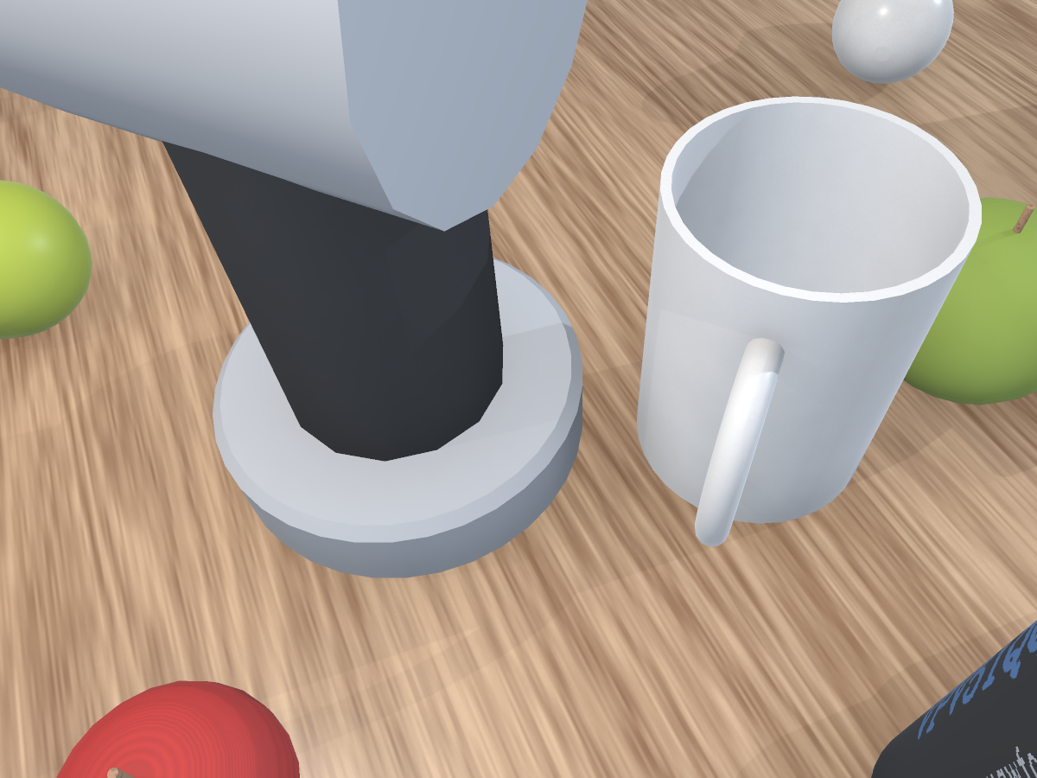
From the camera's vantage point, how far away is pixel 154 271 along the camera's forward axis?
38.1cm

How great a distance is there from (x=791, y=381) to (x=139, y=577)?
228mm

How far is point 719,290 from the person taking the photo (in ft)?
0.691

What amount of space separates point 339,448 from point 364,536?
0.103 ft

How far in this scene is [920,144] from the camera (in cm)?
23.2

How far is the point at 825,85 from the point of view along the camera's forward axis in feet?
1.430

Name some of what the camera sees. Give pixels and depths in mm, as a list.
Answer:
- mug [833,352]: 212 mm

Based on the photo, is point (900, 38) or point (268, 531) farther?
point (900, 38)

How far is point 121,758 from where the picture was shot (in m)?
0.199

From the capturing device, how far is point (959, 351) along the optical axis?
272mm

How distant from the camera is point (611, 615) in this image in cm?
27.1

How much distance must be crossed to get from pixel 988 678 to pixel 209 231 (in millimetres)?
204

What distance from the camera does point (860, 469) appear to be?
0.298m

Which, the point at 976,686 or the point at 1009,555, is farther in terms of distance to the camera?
the point at 1009,555

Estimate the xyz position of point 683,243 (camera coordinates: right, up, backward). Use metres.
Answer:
(0.043, 0.038, -0.213)

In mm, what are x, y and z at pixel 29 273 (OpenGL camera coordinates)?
(-193, 45, -325)

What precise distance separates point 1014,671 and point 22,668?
0.285 m

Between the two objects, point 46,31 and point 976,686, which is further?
point 976,686
